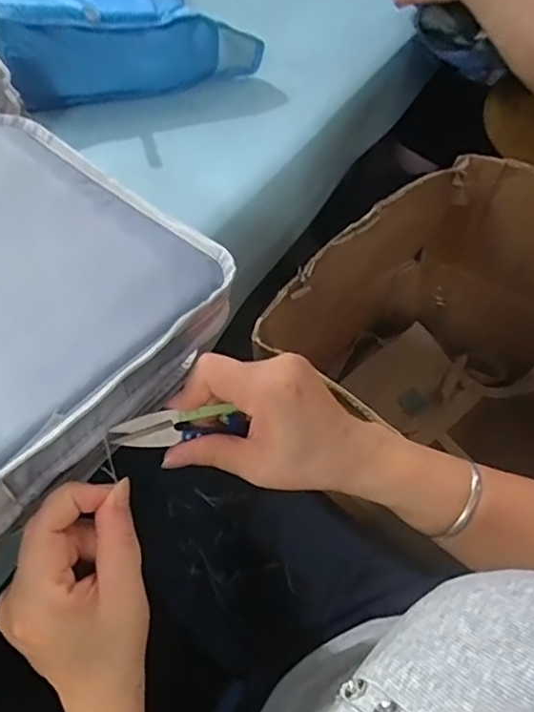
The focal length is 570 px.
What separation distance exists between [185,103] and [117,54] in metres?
0.090

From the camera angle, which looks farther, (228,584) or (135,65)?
(135,65)

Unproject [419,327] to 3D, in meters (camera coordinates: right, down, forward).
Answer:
(0.251, -0.046, 0.952)

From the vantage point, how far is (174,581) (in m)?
0.626

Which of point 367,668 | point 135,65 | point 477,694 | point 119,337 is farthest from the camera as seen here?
point 135,65

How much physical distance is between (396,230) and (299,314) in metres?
0.210

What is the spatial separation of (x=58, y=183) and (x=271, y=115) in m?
0.376

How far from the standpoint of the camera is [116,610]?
11.43 inches

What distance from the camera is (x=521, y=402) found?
851 mm

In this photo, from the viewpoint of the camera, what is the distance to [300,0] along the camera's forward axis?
2.756 ft

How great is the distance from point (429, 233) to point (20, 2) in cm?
56.3

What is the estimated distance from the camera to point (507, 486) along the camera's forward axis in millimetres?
382

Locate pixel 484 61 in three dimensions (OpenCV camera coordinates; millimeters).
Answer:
(260, -350, 697)

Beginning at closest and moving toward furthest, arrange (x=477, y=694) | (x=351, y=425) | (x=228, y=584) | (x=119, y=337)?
(x=477, y=694), (x=119, y=337), (x=351, y=425), (x=228, y=584)

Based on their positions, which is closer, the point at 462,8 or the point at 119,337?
the point at 119,337

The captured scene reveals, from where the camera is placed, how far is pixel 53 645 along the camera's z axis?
10.50 inches

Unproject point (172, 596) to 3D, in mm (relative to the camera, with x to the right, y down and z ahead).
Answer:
(-105, 265, 625)

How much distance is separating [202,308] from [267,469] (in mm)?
101

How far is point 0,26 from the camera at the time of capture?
0.617 meters

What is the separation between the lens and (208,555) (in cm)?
58.8

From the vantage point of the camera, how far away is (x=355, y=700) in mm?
263

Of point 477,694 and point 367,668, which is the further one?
point 367,668

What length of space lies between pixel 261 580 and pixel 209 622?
0.321ft
